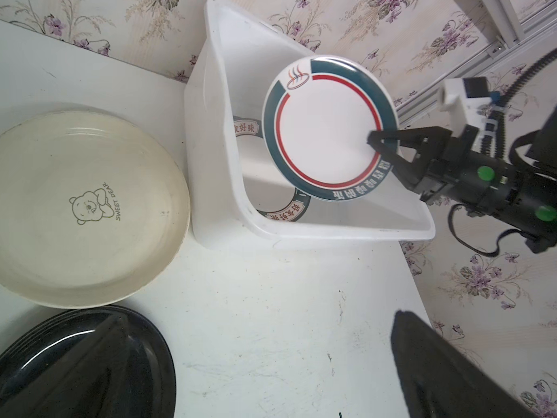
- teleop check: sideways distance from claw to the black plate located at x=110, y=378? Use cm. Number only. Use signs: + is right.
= -4.6
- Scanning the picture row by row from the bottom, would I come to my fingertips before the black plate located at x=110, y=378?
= no
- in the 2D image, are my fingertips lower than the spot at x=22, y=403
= no
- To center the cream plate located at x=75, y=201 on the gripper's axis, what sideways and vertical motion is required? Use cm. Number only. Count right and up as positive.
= -19.6, -6.7
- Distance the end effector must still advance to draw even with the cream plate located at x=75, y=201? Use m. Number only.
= 0.187
